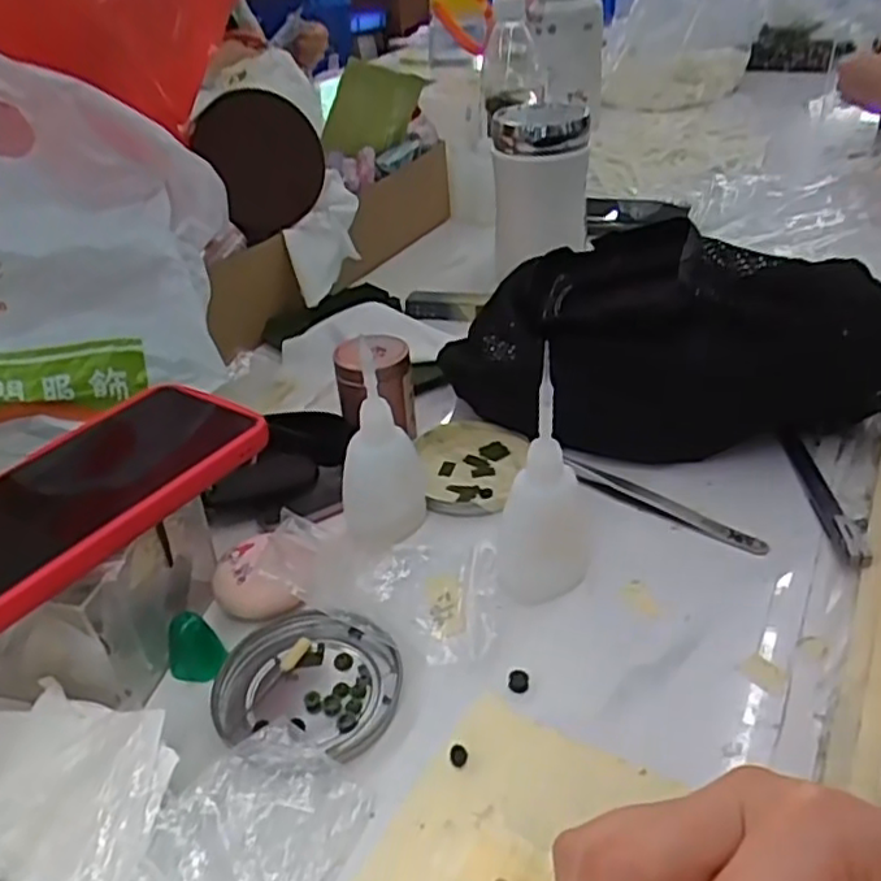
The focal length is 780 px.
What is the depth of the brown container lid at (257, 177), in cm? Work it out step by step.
Opposite edges: (226, 92), (299, 221)
True size ≈ 11.5 cm
Apparent size = √((299 − 226)² + (221 − 92)²) = 148 px
Distance from the camera = focal length × true size ÷ apparent size = 780 × 11.5 ÷ 148 = 60.6 cm
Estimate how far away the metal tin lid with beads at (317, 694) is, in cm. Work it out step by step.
Opposite edges: (211, 689), (401, 689)
True size ≈ 8.3 cm
Apparent size = 401 − 211 = 190 px
Distance from the camera = focal length × true size ÷ apparent size = 780 × 8.3 ÷ 190 = 34.1 cm
